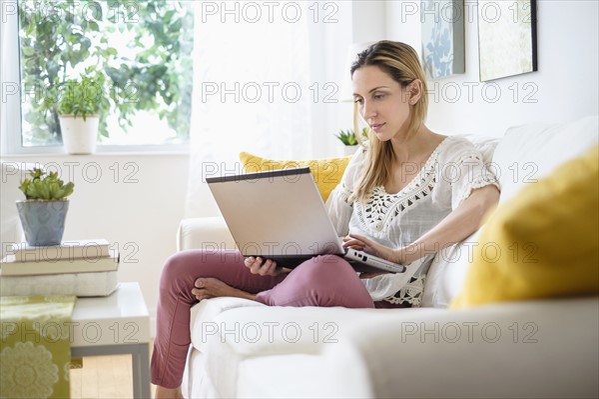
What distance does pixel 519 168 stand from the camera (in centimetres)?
185

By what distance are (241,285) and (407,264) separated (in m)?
0.53

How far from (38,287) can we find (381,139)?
1.03 metres

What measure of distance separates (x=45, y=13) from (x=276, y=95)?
1.28 metres

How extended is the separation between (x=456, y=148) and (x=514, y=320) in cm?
131

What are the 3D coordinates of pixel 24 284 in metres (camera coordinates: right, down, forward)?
(-0.64, 0.20, 1.85)

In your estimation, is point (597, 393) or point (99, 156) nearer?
point (597, 393)

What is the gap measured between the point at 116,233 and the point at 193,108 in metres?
0.75

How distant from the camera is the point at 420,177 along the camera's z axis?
217 centimetres

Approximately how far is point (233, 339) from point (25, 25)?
2.99 meters

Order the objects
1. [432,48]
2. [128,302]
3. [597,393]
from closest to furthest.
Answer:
[597,393] < [128,302] < [432,48]

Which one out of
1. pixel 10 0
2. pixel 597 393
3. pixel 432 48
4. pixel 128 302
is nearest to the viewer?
pixel 597 393

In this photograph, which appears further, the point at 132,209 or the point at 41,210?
the point at 132,209

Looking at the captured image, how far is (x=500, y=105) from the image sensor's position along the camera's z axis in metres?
2.74

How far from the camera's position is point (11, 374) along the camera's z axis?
1534 millimetres

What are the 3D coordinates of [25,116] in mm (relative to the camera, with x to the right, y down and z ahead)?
(-1432, -433, 4160)

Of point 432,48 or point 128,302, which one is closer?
point 128,302

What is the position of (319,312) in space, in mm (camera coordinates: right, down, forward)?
(46, 255, 1799)

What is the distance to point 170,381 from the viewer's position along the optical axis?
227 cm

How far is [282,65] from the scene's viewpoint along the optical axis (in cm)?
412

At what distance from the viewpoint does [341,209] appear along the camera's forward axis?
2.43 m

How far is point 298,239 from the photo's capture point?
1998 millimetres

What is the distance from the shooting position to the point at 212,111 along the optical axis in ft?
13.3
